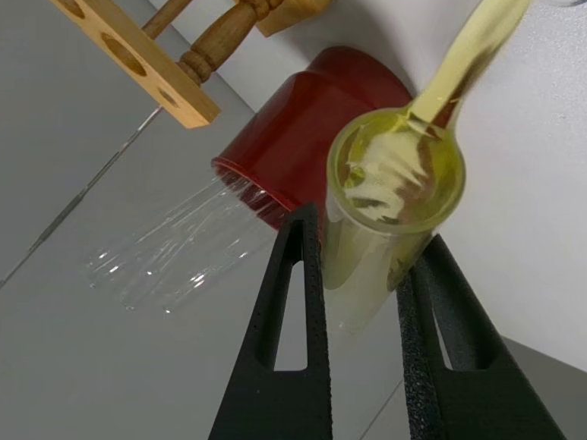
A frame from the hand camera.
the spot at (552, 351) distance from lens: 44.1 centimeters
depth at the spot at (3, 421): 39.9 centimeters
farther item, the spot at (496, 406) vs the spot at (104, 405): The spot at (104, 405)
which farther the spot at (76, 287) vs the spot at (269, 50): The spot at (76, 287)
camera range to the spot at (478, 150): 25.5 centimeters
